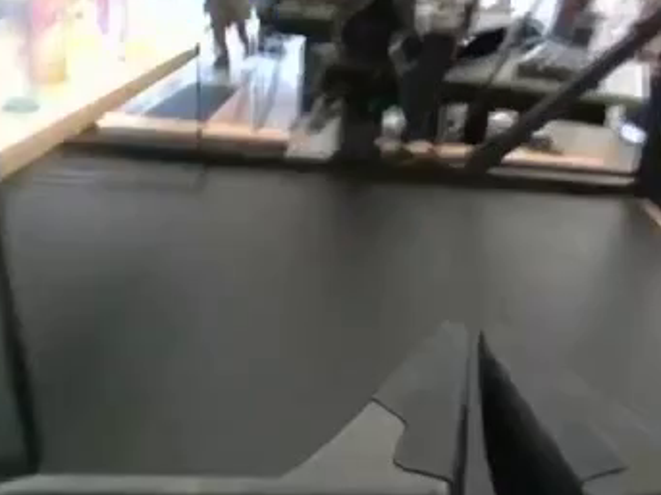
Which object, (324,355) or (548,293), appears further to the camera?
(548,293)

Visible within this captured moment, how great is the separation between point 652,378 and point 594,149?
57.2 cm

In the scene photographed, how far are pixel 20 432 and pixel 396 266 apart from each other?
30.8 centimetres

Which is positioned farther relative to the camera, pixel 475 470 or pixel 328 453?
pixel 475 470

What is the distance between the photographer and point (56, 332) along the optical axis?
1.384 feet

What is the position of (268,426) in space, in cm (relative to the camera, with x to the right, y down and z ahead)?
(-3.2, 9.7, 34.5)

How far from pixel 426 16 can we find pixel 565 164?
355 millimetres

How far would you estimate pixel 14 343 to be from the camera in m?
0.29

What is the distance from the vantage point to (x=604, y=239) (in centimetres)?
61.0

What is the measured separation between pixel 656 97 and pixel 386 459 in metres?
0.76

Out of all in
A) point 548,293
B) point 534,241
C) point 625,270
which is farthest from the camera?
point 534,241

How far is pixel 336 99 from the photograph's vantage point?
29.03 inches

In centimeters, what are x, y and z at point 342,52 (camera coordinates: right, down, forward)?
(1.4, -21.4, 68.9)

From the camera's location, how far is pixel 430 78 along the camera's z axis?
1221mm

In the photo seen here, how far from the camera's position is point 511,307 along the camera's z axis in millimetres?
476

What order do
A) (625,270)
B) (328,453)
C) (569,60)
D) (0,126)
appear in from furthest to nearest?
(569,60) > (625,270) > (0,126) > (328,453)

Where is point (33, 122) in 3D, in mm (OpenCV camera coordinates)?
(-139, -60, 314)

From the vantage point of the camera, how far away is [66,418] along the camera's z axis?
0.35 meters

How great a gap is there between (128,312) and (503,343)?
1.287 feet

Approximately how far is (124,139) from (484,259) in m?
0.47

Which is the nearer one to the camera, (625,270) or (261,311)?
(261,311)

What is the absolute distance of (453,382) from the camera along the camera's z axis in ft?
0.26

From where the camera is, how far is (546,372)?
80 mm
